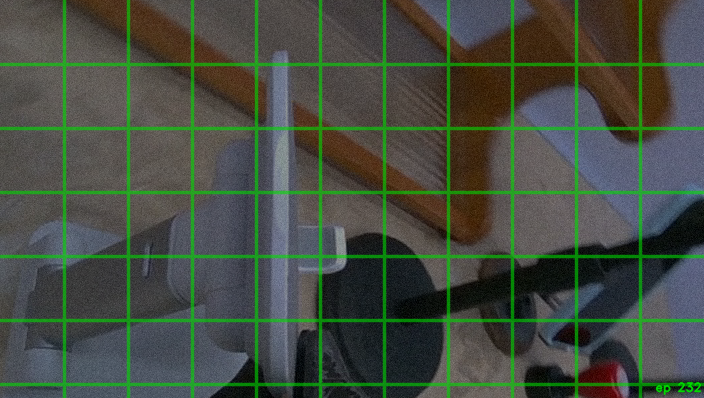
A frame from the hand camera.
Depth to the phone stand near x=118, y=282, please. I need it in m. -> roughly 0.14 meters
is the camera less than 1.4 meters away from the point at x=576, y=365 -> yes
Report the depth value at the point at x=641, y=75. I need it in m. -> roughly 0.40 meters
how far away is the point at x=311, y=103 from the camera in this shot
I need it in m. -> roughly 0.39 meters
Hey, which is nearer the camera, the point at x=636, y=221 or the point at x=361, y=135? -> the point at x=361, y=135
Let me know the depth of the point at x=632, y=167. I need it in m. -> roughly 0.77 meters
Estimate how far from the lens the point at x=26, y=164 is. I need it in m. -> roughly 0.24 meters
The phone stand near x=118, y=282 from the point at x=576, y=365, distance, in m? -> roughly 0.55 meters
